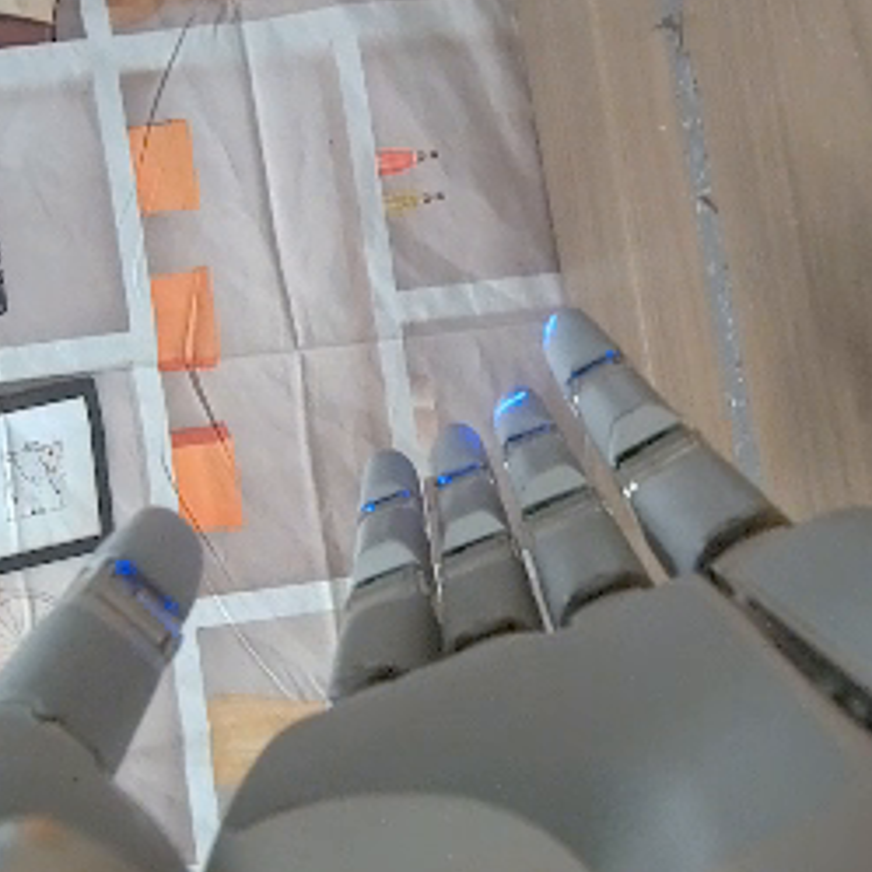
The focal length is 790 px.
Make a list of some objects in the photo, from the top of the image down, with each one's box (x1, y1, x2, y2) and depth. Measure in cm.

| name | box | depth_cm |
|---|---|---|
| orange plastic object | [130, 119, 200, 217] | 51.7 |
| orange plastic object | [151, 266, 221, 371] | 51.4 |
| orange plastic object | [172, 424, 242, 532] | 51.2 |

